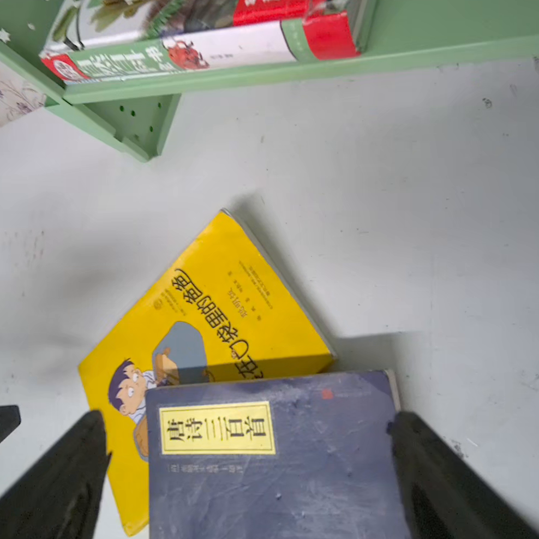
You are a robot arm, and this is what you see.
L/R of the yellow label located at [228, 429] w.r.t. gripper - Left
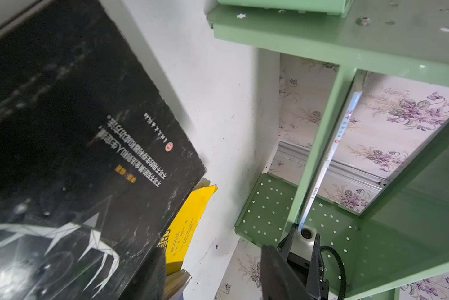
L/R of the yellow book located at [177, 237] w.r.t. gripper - Left
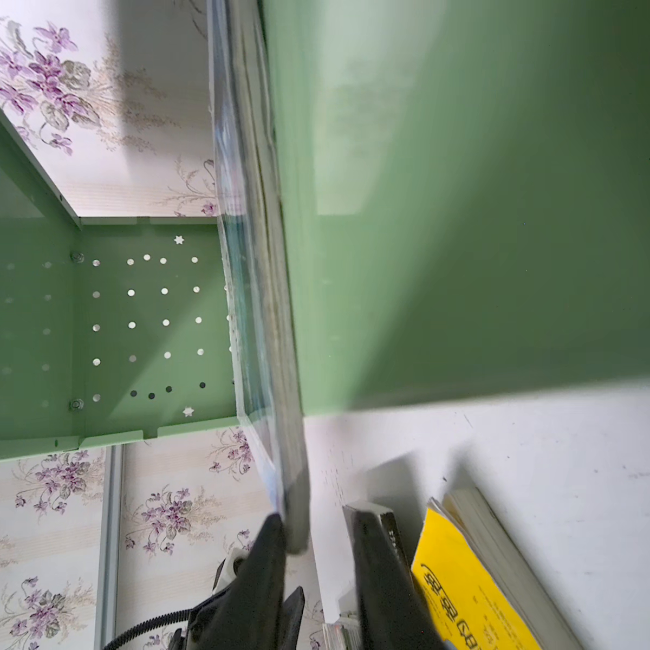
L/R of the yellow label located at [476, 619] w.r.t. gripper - Right
